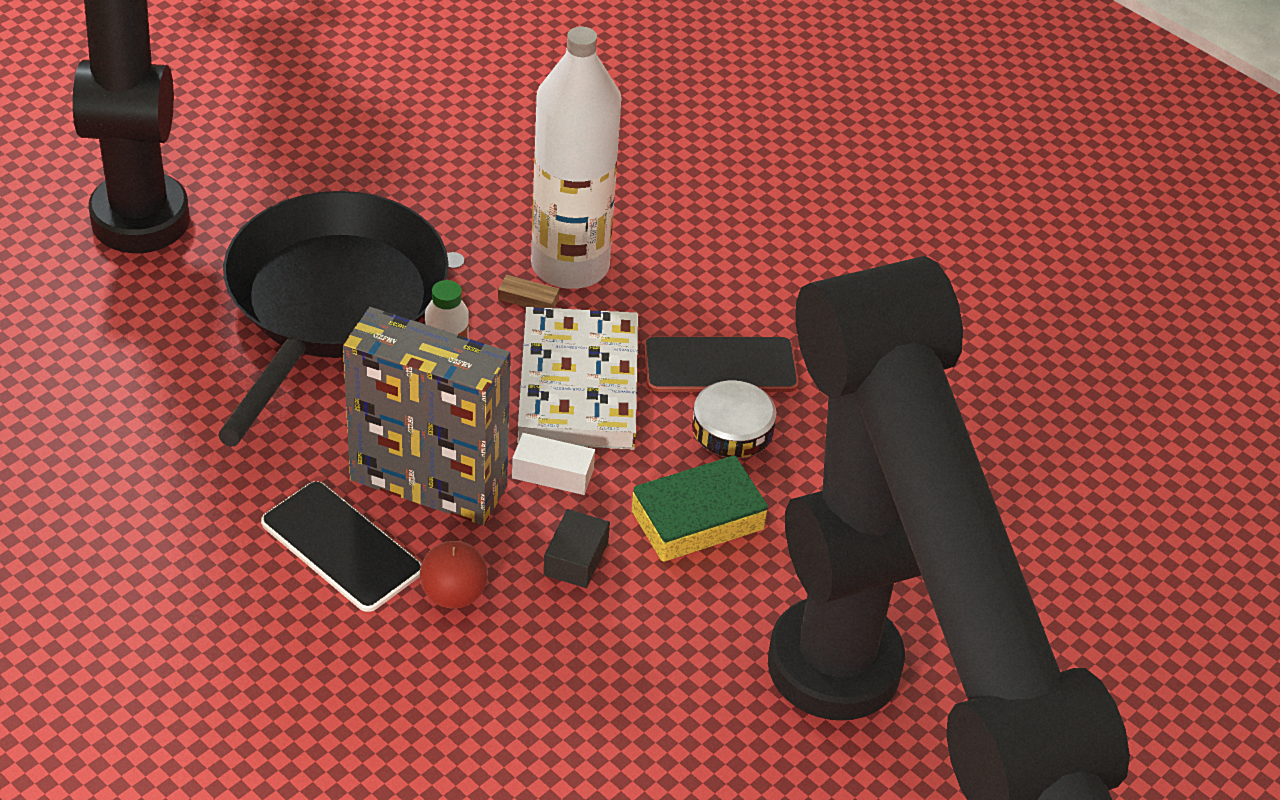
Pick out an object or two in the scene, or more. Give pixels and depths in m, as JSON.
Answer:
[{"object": "phone", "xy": [719, 363], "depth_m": 2.305}, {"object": "bottle", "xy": [575, 167], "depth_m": 2.256}]

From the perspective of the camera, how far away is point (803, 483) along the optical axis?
7.236ft

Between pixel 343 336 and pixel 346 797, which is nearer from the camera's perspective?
pixel 346 797

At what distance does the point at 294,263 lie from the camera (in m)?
2.377

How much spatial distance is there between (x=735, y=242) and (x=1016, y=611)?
879mm

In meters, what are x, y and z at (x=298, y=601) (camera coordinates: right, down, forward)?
(-0.325, 0.192, 2.062)

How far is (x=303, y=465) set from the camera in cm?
218.1

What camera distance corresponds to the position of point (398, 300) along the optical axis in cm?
234.7

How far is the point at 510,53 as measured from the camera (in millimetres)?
2665

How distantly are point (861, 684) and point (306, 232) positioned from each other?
2.744 ft

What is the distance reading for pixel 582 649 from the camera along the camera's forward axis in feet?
6.705

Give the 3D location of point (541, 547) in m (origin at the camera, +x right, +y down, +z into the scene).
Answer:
(-0.097, 0.145, 2.126)

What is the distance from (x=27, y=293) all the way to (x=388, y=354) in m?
0.524

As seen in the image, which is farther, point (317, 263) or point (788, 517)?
point (317, 263)

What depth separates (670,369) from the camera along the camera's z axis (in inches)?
90.33

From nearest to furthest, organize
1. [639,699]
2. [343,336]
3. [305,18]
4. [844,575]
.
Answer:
[844,575] < [639,699] < [343,336] < [305,18]

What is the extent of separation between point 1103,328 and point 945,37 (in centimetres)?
53.2

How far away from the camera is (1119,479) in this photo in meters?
2.236
